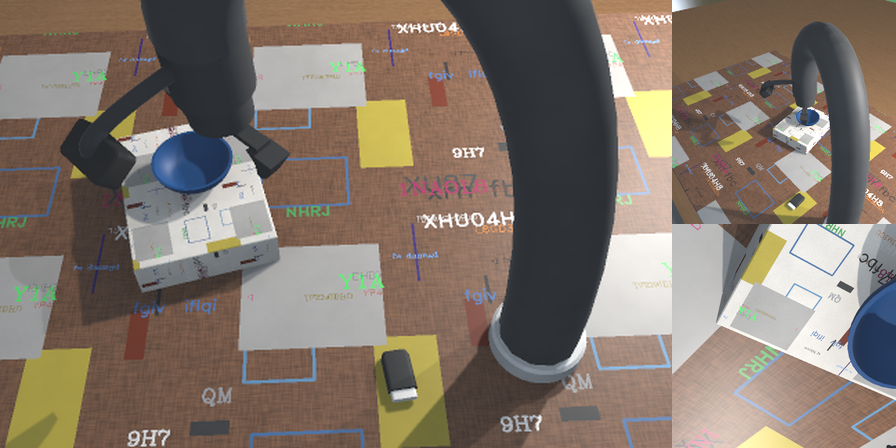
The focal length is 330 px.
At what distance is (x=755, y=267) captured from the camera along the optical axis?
0.651 ft

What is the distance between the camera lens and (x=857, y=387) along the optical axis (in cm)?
31.9

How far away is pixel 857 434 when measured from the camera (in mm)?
361

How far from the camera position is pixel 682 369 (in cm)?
29.6

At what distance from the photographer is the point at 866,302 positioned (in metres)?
0.187

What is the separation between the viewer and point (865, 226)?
187 mm

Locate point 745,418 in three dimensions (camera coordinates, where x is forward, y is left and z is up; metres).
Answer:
(0.338, 0.039, -0.084)

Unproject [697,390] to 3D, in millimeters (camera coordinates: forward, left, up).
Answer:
(312, 81, -52)

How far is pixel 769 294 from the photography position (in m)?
0.209

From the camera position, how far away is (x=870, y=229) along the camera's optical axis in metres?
0.188

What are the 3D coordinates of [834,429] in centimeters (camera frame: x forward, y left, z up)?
(35.4, -5.3, -9.9)

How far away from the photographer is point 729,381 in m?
0.307
